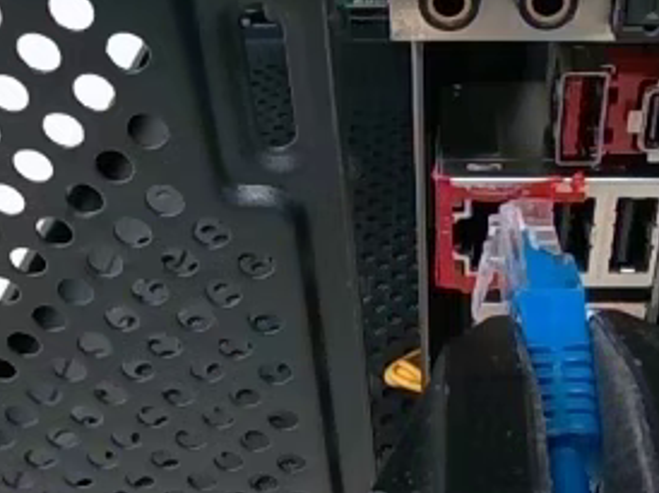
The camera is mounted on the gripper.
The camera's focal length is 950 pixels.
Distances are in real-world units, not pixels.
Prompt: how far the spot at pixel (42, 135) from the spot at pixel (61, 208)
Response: About 1 cm.

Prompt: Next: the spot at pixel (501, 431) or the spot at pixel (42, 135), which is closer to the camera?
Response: The spot at pixel (501, 431).

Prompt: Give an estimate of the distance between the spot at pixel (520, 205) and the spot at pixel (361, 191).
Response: About 2 cm.

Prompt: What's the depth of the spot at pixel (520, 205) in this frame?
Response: About 13 cm.

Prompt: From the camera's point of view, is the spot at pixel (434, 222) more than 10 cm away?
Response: Yes.

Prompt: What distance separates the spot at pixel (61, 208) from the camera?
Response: About 14 cm.

